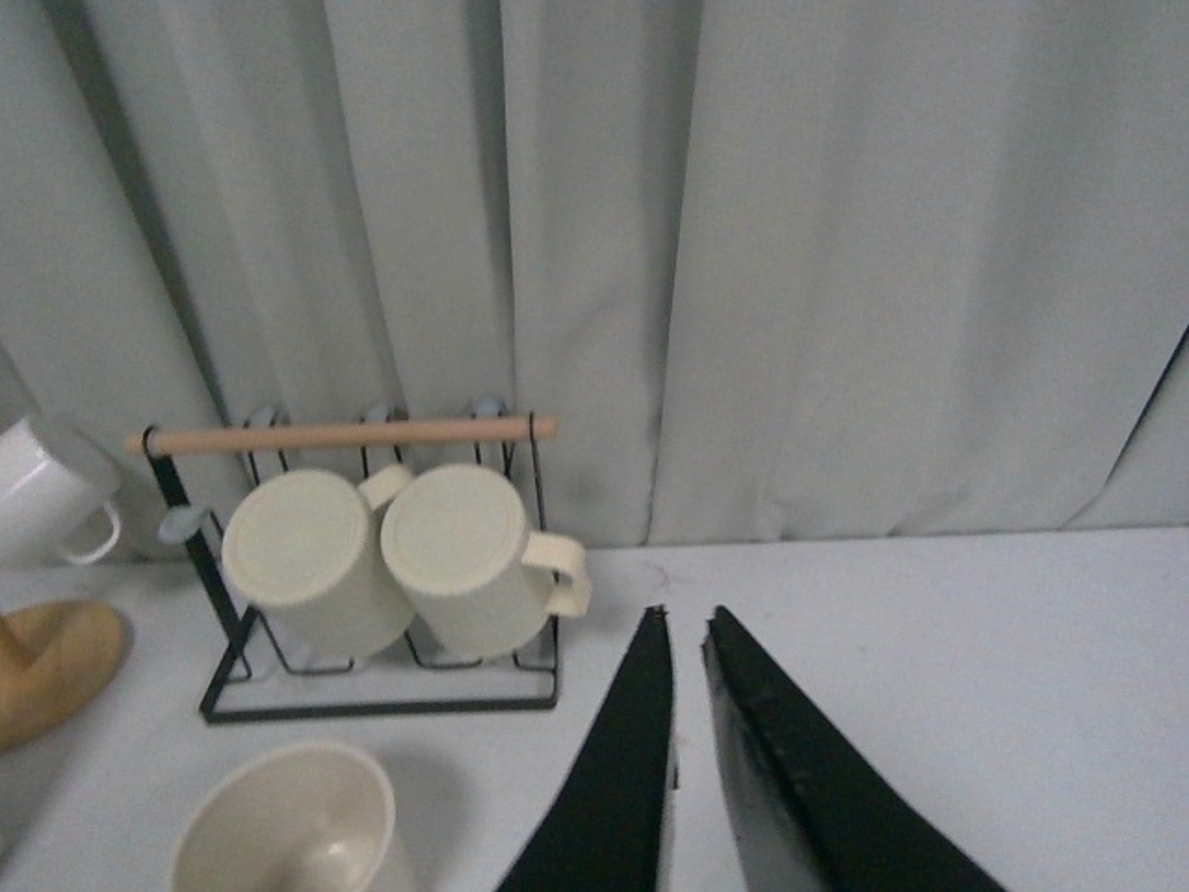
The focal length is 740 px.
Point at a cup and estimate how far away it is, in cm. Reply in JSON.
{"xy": [459, 549], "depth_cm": 36.5}
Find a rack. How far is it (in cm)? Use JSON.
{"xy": [300, 688], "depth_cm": 48.1}
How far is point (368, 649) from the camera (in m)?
0.43
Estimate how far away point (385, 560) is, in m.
0.37
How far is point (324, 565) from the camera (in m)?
0.36
